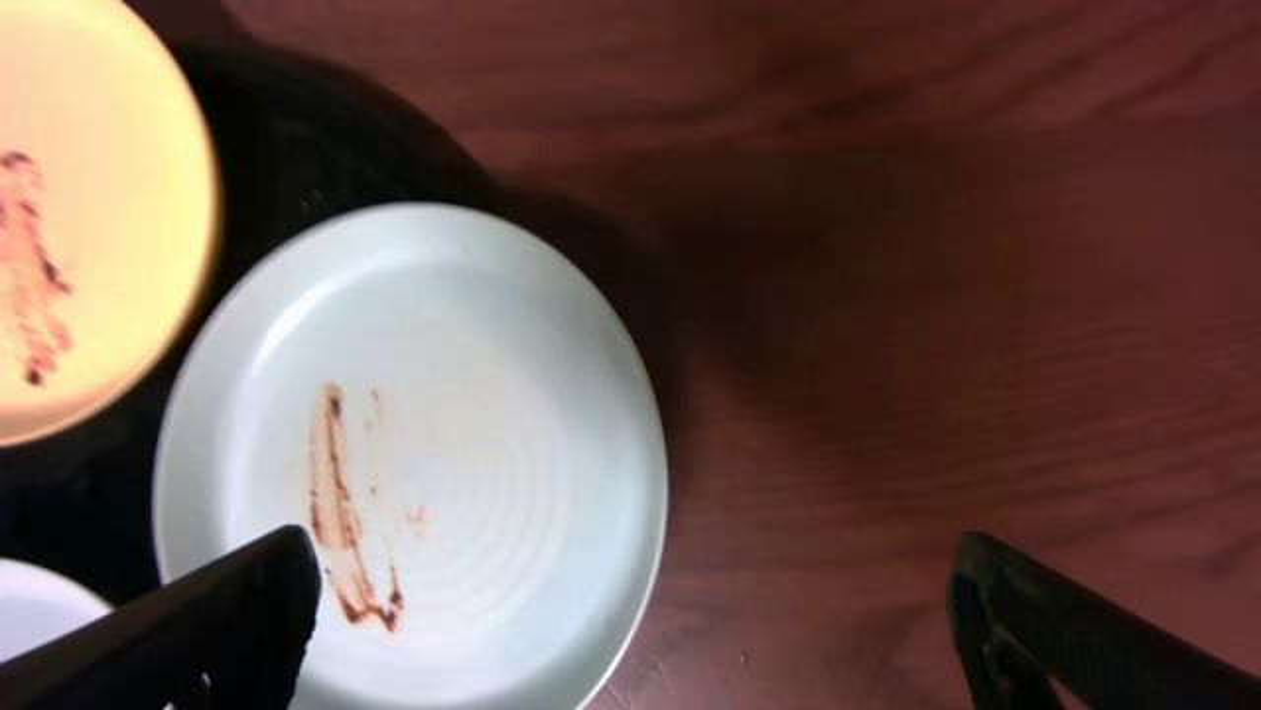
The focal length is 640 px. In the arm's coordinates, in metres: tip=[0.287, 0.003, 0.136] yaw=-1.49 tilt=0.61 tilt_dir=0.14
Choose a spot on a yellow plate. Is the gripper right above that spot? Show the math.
Yellow plate: at (107, 154)
Spot straight below the gripper: (640, 525)
Gap right in the image: about -0.214 m
Gap up in the image: about 0.140 m
Image right, in the arm's axes = (cos(yaw), sin(yaw)) = (cos(-1.49), sin(-1.49)) = (0.081, -0.997)
Image up, in the arm's axes = (-sin(yaw), cos(yaw)) = (0.997, 0.081)
Move = gap right * image right + gap up * image up = -0.214 * (0.081, -0.997) + 0.140 * (0.997, 0.081) = (0.122, 0.225) m
Goal = tip + move = (0.287, 0.003) + (0.122, 0.225) = (0.409, 0.228) m
Distance to move = sqrt(0.122^2 + 0.225^2) = 0.256 m
Lined up (within 0.02 m)? 0.256 >= 0.02, so no
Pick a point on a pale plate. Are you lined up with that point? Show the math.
Pale plate: at (418, 308)
Spot straight below the gripper: (640, 525)
Gap right in the image: about -0.084 m
Gap up in the image: about 0.076 m
Image right, in the arm's axes = (cos(yaw), sin(yaw)) = (cos(-1.49), sin(-1.49)) = (0.081, -0.997)
Image up, in the arm's axes = (-sin(yaw), cos(yaw)) = (0.997, 0.081)
Move = gap right * image right + gap up * image up = -0.084 * (0.081, -0.997) + 0.076 * (0.997, 0.081) = (0.069, 0.090) m
Goal = tip + move = (0.287, 0.003) + (0.069, 0.090) = (0.356, 0.093) m
Distance to move = sqrt(0.069^2 + 0.090^2) = 0.113 m
Lined up (within 0.02 m)? 0.113 >= 0.02, so no
